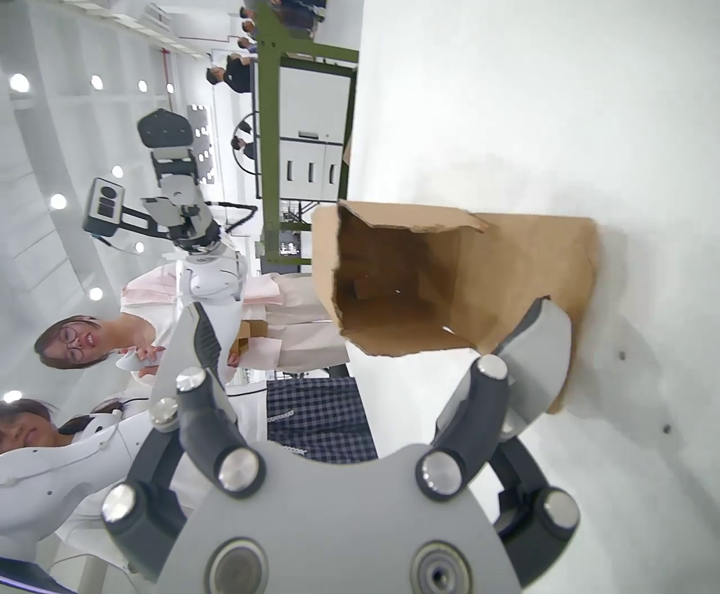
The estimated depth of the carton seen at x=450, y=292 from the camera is 16.2 cm.
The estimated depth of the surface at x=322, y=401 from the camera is 77.7 cm.
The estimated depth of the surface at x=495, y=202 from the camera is 13.5 cm.
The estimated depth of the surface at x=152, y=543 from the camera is 5.2 cm.
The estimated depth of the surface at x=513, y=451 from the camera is 7.6 cm.
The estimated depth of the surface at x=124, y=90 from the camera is 458.5 cm.
